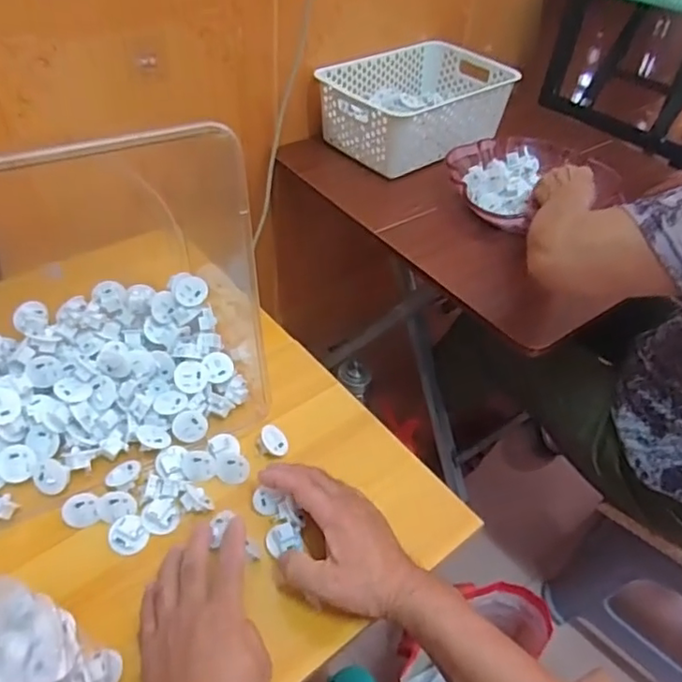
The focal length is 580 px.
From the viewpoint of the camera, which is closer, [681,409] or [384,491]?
[384,491]

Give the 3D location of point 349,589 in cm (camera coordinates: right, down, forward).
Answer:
(0.7, 18.6, 43.5)

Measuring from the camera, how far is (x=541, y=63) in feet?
4.08

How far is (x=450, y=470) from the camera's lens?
42.15 inches

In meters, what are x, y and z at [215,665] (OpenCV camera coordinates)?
(-0.083, 0.217, 0.389)

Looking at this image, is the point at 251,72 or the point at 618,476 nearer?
the point at 618,476

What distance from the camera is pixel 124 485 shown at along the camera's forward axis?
52.6cm

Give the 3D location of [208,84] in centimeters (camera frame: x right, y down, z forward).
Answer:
(-18.7, -36.2, 82.3)

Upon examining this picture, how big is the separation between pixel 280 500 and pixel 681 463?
45.2cm

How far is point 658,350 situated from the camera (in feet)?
2.35

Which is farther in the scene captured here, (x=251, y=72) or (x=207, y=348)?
(x=251, y=72)

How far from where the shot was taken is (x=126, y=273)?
33.86 inches

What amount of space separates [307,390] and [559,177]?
17.34 inches

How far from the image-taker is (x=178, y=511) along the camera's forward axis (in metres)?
0.52

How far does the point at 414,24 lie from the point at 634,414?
2.566 ft

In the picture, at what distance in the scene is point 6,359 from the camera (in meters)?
0.55

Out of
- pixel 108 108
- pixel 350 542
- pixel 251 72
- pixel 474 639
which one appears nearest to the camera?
pixel 474 639

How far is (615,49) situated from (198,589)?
1.29 meters

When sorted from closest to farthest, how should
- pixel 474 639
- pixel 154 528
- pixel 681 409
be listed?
pixel 474 639, pixel 154 528, pixel 681 409

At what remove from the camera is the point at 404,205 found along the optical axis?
88.0 centimetres

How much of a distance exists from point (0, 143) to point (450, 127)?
2.086ft

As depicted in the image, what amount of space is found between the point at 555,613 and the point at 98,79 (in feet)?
3.44

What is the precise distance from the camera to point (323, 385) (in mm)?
642
